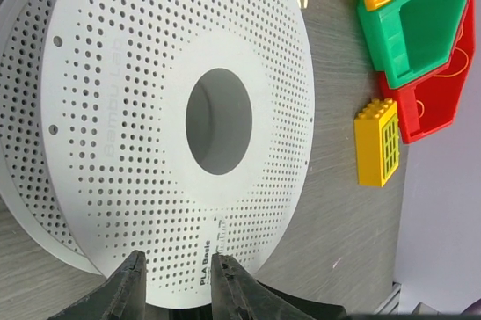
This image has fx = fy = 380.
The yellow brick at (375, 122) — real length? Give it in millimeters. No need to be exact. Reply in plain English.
Physically, the yellow brick at (375, 122) is about 114 millimeters in length.
